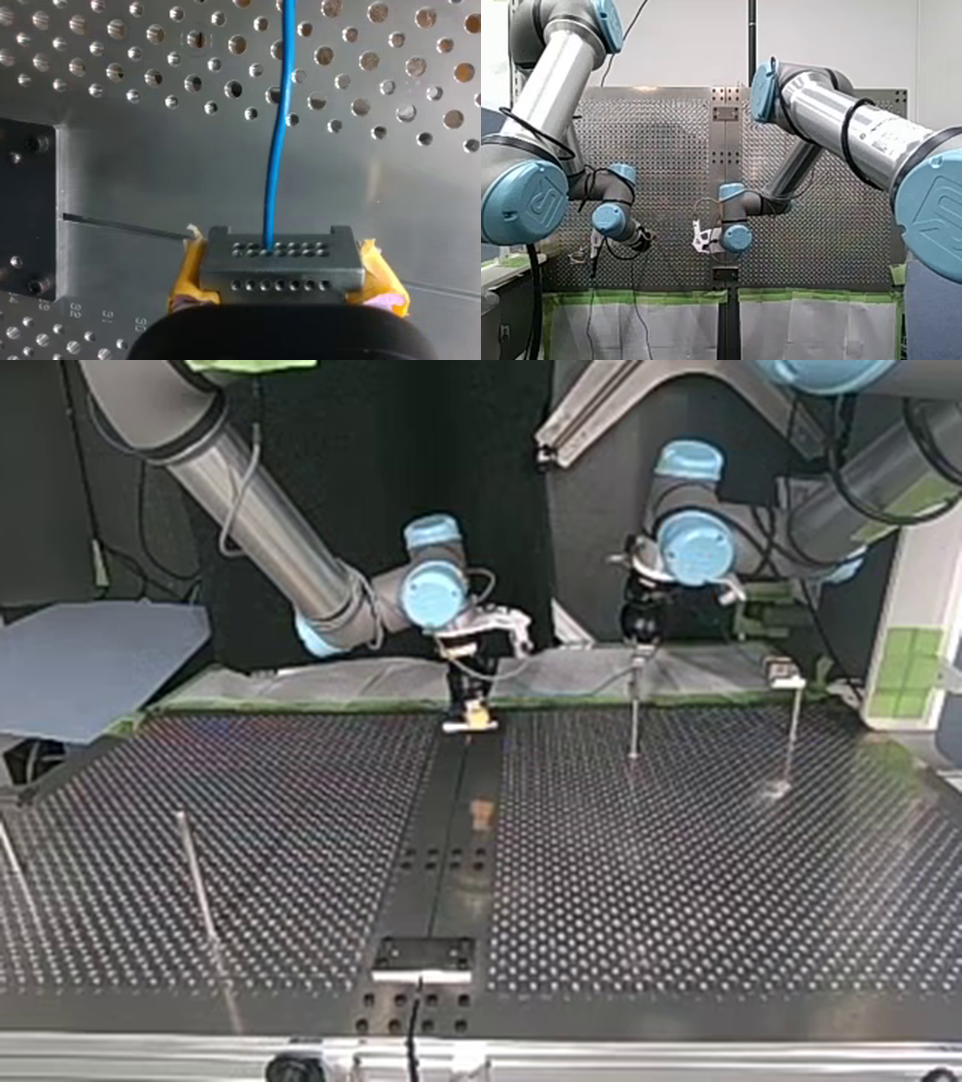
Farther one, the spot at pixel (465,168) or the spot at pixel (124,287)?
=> the spot at pixel (124,287)
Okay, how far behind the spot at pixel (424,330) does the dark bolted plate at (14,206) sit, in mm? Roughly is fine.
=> 39 millimetres
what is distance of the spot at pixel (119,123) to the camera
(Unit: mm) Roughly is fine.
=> 234 millimetres
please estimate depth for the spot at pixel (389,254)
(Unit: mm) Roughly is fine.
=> 213 millimetres
